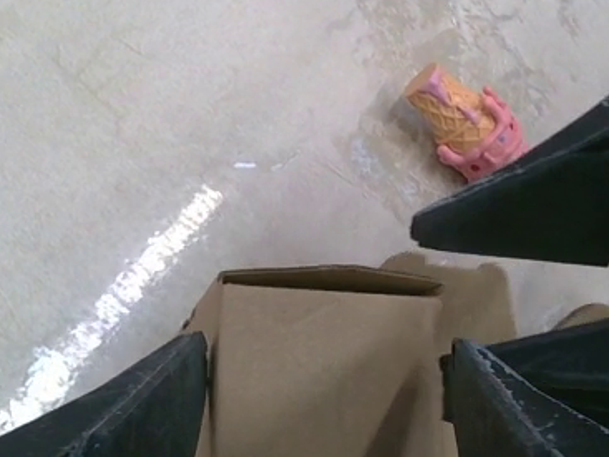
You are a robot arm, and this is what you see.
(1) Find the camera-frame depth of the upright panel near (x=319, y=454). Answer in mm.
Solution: 145 millimetres.
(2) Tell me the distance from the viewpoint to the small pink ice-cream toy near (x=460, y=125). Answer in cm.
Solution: 29.1 centimetres.
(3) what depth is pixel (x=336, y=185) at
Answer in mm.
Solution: 293 millimetres.
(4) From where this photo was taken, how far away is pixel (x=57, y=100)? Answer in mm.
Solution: 261 millimetres.
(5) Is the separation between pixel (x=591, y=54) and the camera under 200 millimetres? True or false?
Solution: False.
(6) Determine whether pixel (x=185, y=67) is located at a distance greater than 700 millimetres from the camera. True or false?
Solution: False.
